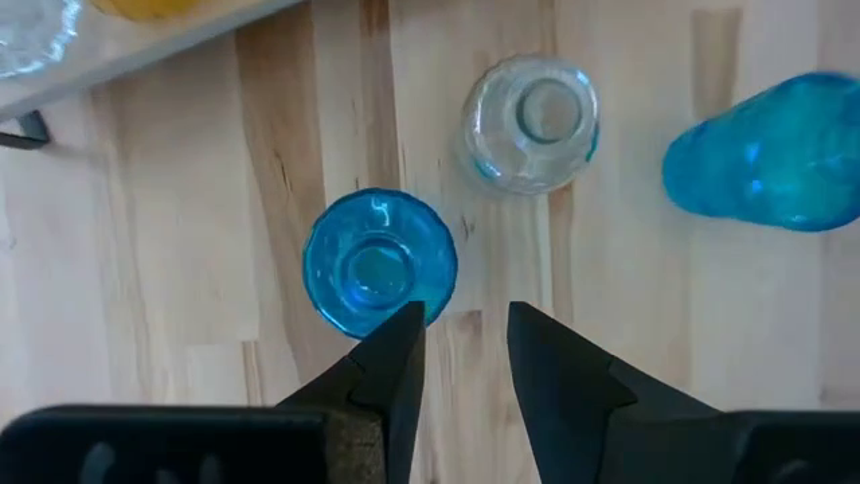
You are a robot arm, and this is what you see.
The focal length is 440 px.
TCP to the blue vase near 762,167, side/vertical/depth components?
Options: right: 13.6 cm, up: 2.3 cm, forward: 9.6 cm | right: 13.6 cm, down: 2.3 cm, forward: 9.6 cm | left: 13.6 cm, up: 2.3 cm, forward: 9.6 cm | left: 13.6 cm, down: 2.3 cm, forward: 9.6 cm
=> right: 13.6 cm, up: 2.3 cm, forward: 9.6 cm
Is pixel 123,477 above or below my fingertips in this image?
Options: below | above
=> below
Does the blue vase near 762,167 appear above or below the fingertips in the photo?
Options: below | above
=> above
